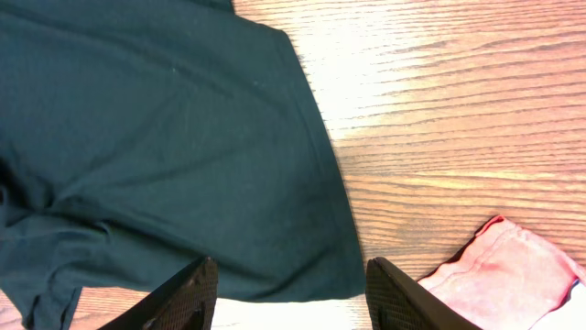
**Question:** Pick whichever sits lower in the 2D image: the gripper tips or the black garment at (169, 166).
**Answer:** The gripper tips

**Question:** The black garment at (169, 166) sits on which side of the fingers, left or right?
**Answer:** Left

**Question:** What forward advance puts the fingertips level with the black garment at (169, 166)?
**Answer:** 20.7 centimeters

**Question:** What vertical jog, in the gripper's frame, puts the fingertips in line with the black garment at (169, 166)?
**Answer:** Down by 6.0 centimeters

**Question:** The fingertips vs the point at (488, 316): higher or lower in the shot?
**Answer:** Higher

